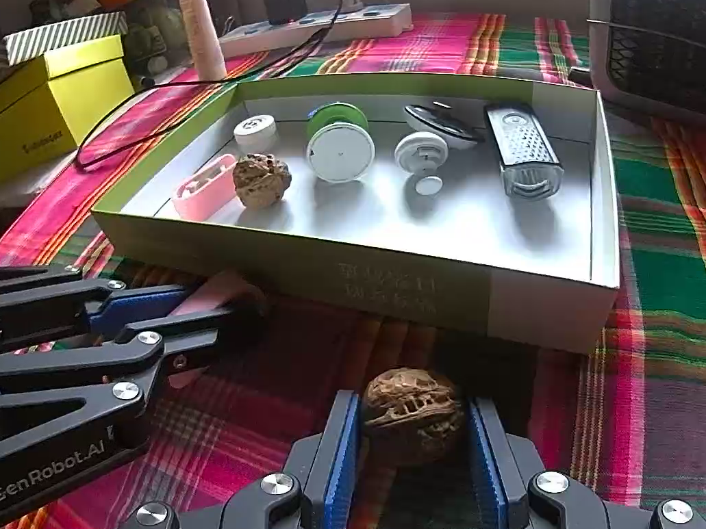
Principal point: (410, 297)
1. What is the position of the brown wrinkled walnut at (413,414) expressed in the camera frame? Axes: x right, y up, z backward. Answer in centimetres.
(0.1, -3.0, -10.5)
